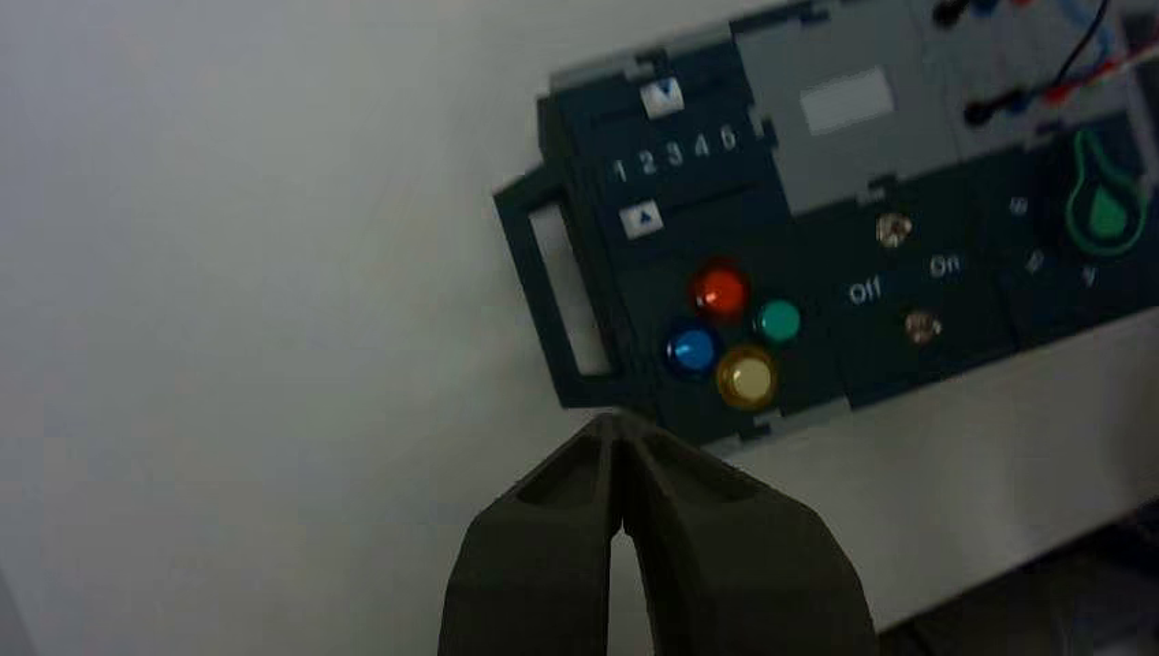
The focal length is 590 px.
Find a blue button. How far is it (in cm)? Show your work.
Pixel: (693, 350)
Edge pixels: (666, 351), (715, 351)
Size in the image = 715 - 666 = 49 px
Actual size ~ 2.5 cm
Depth = focal length * actual size / size in the image = 590 * 2.5 / 49 = 30.1 cm
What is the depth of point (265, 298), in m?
0.380
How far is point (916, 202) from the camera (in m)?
0.320
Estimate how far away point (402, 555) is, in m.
0.390
